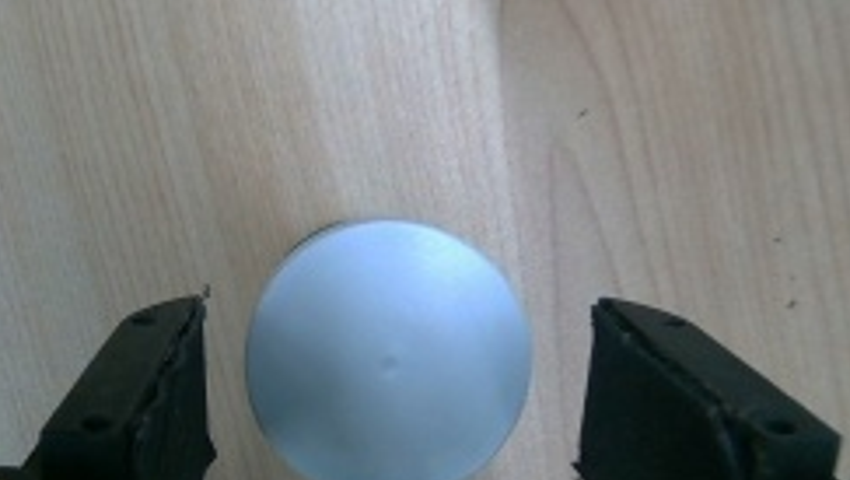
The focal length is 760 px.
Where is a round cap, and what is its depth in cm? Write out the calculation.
Location: (390, 345)
Endpoints: (257, 318), (520, 406)
Size in the image = sqrt((520 - 257)^2 + (406 - 318)^2) = 277 px
Physical size ≈ 3.9 cm
Depth = focal length * physical size / size in the image = 760 * 3.9 / 277 = 10.7 cm
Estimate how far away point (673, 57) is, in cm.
15.4
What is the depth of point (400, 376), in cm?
10.8
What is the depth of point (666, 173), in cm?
15.7
